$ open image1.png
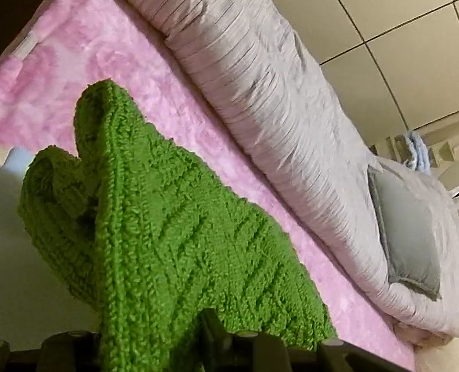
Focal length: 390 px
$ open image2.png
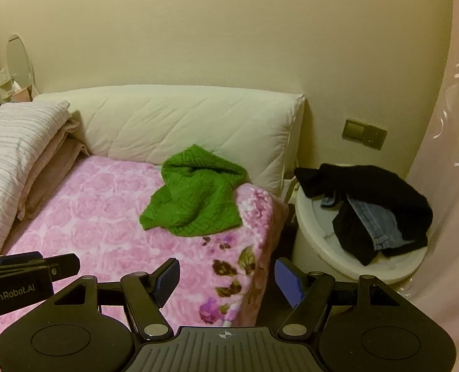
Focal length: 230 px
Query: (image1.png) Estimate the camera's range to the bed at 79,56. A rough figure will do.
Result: The camera is separated from the bed at 79,56 by 44 cm.
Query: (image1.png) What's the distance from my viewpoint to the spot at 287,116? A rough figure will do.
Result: Along the camera's viewing axis, the spot at 287,116 is 71 cm out.
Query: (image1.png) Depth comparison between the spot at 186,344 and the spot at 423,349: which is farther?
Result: Of the two, the spot at 186,344 and the spot at 423,349, the farther is the spot at 423,349.
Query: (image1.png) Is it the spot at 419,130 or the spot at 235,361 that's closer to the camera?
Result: Between the spot at 419,130 and the spot at 235,361, the one closer to the camera is the spot at 235,361.
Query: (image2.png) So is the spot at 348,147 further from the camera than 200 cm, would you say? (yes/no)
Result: no
